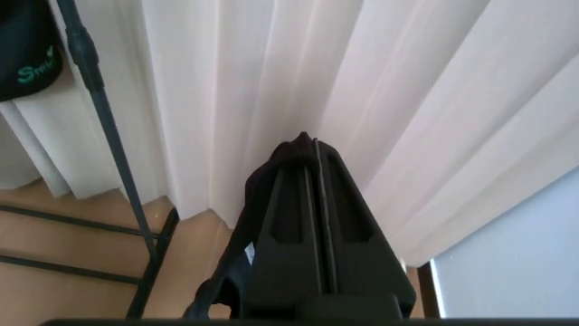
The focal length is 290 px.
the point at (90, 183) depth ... 106 centimetres.
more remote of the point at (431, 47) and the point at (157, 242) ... The point at (157, 242).
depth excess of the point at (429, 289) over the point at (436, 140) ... 45 centimetres.
